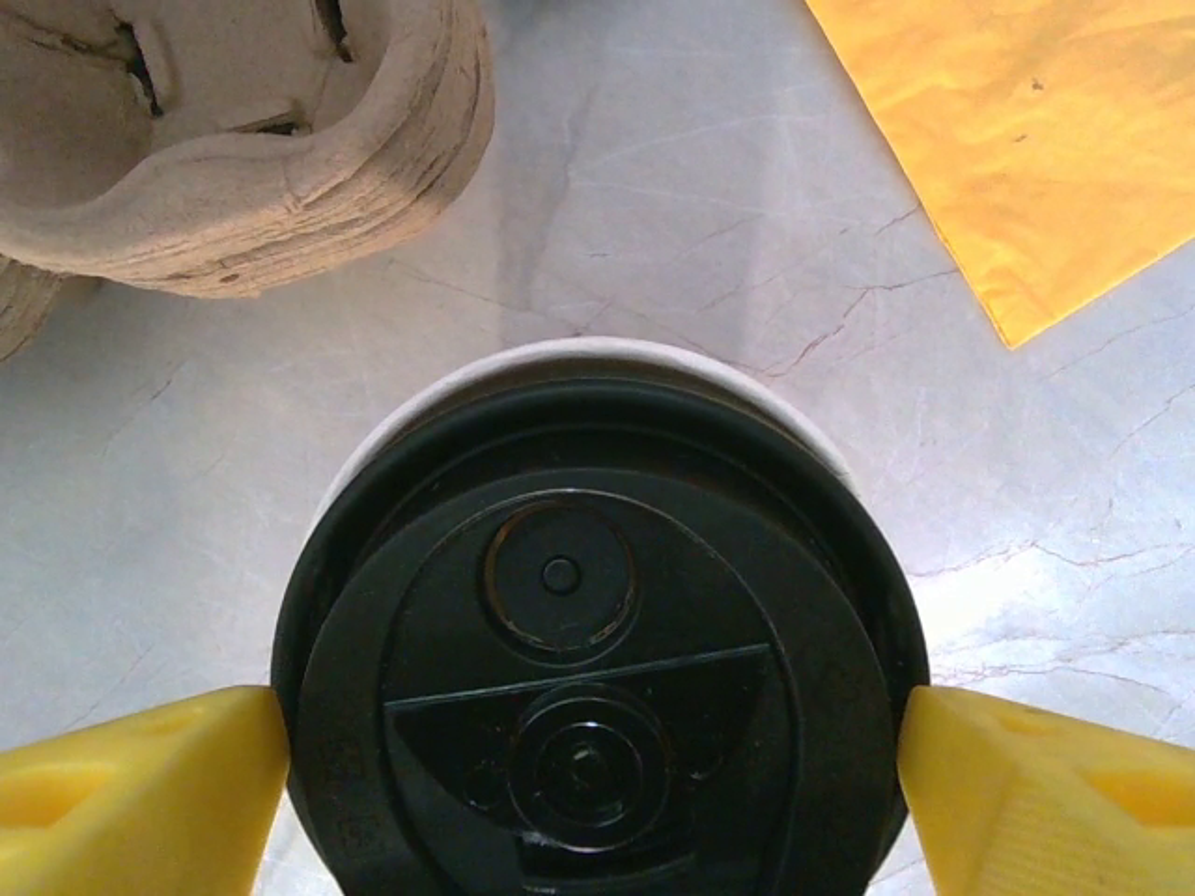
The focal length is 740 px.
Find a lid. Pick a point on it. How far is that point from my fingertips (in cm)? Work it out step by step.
Where the fingertips would meet: pixel (593, 727), depth ≈ 9.3 cm
Lid: pixel (600, 648), depth ≈ 8.5 cm
Ahead = object depth - fingertip depth = 8.5 - 9.3 = -0.8 cm
Right of the fingertips ≈ 0.1 cm
Down from the fingertips ≈ -1.2 cm
Distance = √(ahead² + right² + down²) = √((-0.8)² + 0.1² + (-1.2)²) = 1.4 cm
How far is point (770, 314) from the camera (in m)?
0.207
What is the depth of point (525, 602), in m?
0.086
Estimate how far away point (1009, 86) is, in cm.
19.5
